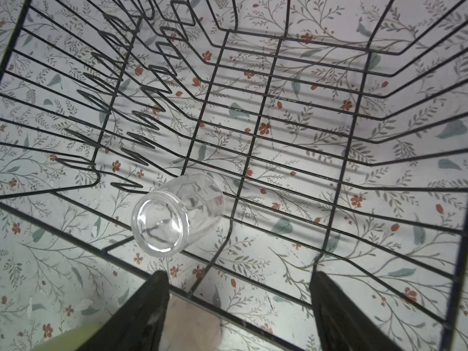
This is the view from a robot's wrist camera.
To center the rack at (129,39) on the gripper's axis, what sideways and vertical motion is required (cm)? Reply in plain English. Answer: The sideways and vertical offset from the gripper's axis to the rack at (129,39) is 18.5 centimetres to the left and 12.4 centimetres up.
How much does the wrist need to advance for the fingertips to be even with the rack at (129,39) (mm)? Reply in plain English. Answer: The approach depth from the fingertips to the rack at (129,39) is about 336 millimetres.
